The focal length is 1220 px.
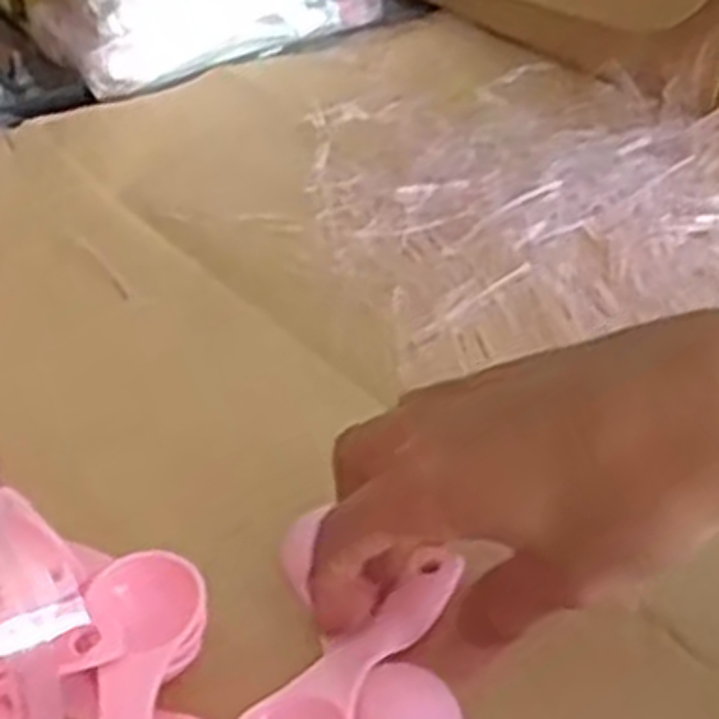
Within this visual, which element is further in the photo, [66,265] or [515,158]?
[515,158]

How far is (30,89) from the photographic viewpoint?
2.167 feet

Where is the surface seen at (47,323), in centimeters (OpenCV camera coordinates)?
(-13.4, -1.5, 51.7)

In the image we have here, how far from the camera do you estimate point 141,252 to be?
0.55 m

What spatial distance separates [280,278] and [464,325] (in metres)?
0.09

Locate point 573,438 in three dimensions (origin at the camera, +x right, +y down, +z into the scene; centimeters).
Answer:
(5.1, 1.9, 29.5)

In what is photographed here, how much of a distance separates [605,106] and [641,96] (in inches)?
0.78

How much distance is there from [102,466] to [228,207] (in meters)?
0.17

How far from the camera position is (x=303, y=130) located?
640 millimetres

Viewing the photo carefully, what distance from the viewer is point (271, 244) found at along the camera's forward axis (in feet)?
1.80

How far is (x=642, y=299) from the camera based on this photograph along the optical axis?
51.4 cm

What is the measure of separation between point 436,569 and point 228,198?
0.817ft

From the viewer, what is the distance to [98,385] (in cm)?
48.8

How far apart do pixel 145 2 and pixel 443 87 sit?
6.73 inches

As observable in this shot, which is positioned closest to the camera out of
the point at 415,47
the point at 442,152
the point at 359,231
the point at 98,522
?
the point at 98,522

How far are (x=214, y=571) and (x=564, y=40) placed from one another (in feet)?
1.40

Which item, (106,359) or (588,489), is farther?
(106,359)

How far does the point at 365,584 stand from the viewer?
15.61 inches

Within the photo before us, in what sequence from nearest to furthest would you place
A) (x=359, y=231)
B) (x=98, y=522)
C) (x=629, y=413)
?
(x=629, y=413) < (x=98, y=522) < (x=359, y=231)

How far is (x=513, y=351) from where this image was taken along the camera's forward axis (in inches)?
19.17

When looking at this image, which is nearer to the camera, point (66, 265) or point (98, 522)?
point (98, 522)

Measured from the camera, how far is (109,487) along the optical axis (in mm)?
443

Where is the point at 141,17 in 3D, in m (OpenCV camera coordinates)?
(-0.120, -0.188, 0.670)
